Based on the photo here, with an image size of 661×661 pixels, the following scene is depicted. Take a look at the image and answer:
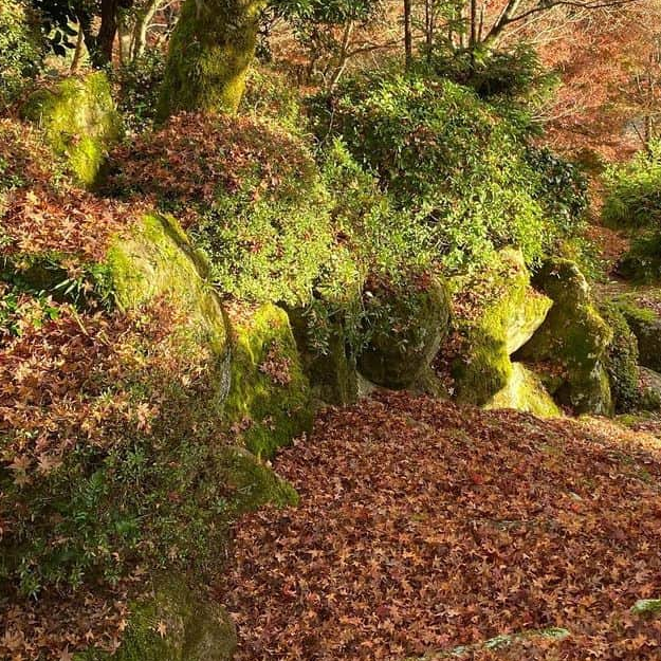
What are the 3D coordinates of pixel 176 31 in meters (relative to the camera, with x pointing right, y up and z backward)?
(-1.40, 2.73, -7.60)

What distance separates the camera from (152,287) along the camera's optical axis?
5031 millimetres

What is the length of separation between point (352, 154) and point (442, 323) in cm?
214

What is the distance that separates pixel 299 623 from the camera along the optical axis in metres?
5.08

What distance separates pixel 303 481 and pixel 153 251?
2373 millimetres

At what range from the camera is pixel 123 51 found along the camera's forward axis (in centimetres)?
1332

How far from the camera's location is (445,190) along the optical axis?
962 cm

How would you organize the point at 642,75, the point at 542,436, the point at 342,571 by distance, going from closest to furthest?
the point at 342,571 < the point at 542,436 < the point at 642,75

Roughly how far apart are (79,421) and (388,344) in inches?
195

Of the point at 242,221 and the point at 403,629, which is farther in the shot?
the point at 242,221

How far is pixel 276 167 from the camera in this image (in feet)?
24.3

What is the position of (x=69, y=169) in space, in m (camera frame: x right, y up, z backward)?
(-1.82, 1.14, -5.99)

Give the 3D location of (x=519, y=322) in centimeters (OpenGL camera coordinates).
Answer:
(241, 11, -1038)

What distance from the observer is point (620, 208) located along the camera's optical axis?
17.0 meters

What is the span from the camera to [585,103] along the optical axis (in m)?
18.7

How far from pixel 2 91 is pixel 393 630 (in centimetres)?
435

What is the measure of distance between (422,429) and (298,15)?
17.6ft

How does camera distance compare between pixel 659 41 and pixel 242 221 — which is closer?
pixel 242 221

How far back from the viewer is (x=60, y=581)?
4.10m

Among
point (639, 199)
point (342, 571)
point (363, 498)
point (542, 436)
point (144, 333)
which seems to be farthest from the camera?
point (639, 199)

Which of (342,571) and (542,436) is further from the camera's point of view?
(542,436)

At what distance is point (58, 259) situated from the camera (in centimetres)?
455

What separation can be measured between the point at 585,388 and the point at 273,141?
5.91m
